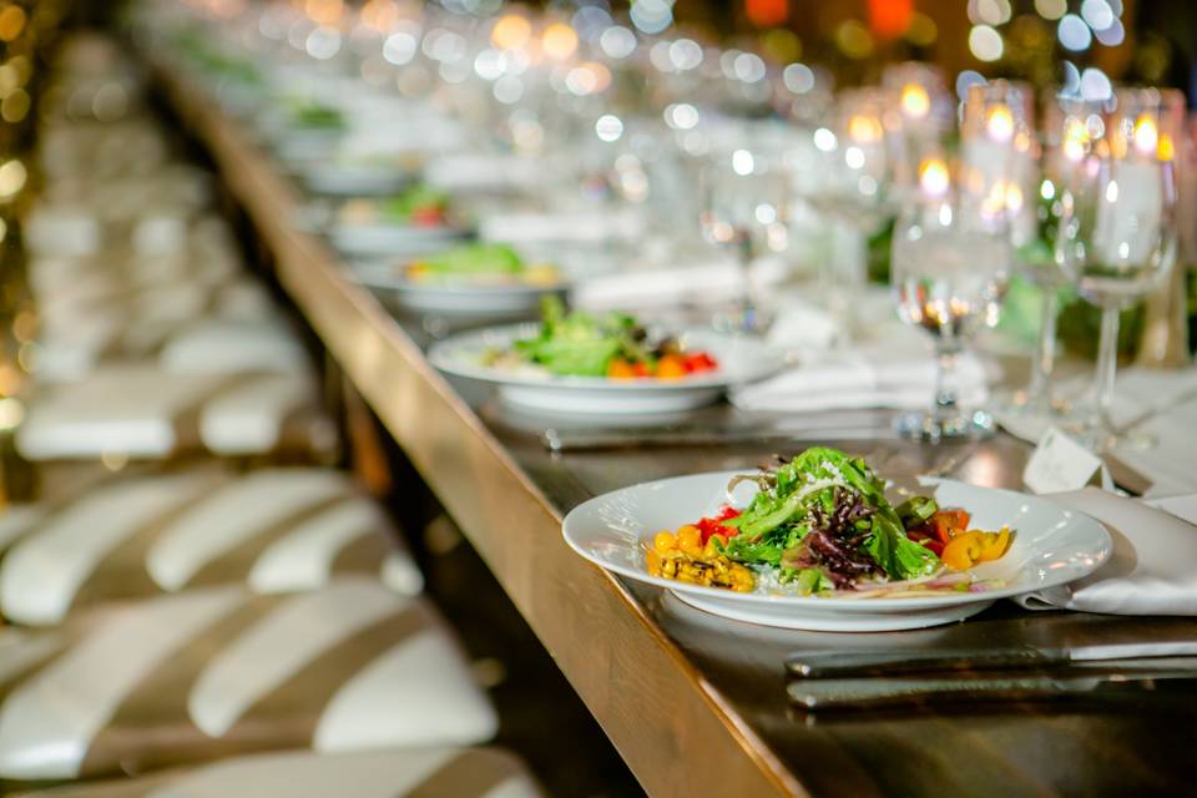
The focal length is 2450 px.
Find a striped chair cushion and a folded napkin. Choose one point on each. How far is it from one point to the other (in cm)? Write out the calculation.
Striped chair cushion: at (173, 417), depth ~ 258.0 cm
Folded napkin: at (860, 379), depth ~ 166.9 cm
Offset across the image ~ 62.7 cm
Depth offset = 258.0 - 166.9 = 91.1 cm
Total distance = sqrt(offset across the image**2 + depth offset**2) = sqrt(62.7**2 + 91.1**2) = 110.6 cm
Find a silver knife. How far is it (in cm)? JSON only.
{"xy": [701, 437], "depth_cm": 157.1}
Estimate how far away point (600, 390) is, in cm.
162.9
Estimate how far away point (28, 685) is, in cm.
181.6
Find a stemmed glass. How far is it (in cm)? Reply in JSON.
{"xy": [1121, 226], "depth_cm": 155.1}
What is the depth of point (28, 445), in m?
2.549
